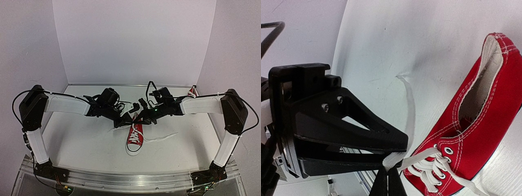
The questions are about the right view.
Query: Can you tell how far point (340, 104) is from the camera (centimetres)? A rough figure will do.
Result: 12
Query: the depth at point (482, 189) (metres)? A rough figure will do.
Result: 0.13
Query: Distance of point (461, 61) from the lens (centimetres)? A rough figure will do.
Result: 16
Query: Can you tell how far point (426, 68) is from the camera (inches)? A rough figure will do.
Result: 8
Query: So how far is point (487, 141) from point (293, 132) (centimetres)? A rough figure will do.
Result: 15
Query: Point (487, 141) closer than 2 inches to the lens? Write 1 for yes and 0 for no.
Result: 0
